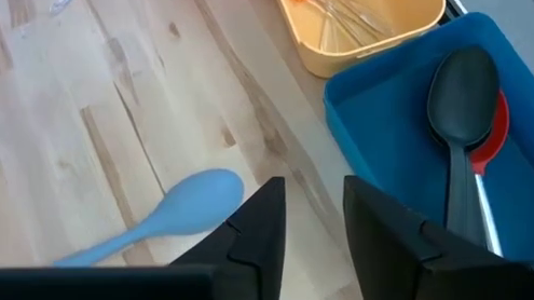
How far must the fingertips go to be at the blue bin located at 397,148?
277 mm
If the end effector travels 100 mm straight along where it's pointed, does it stop short of the black spoon located at 462,105? Reply YES or NO.
YES
From the jaws, how far left or right is the black spoon located at 462,105?
159 mm to the right
